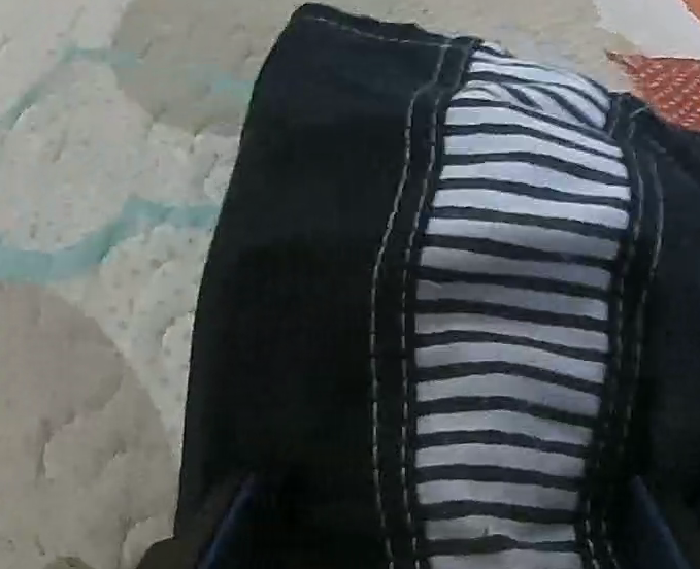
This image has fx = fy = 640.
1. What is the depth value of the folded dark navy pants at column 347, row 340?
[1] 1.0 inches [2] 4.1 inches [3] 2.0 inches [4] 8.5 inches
2
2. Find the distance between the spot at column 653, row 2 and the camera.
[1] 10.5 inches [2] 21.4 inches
1
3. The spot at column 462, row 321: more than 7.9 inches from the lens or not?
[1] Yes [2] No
2
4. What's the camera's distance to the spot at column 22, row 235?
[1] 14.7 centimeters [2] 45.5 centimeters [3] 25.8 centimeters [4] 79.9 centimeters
1
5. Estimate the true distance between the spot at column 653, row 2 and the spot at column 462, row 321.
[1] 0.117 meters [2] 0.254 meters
2
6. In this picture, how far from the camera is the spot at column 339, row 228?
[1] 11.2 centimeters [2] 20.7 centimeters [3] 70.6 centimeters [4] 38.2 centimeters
1
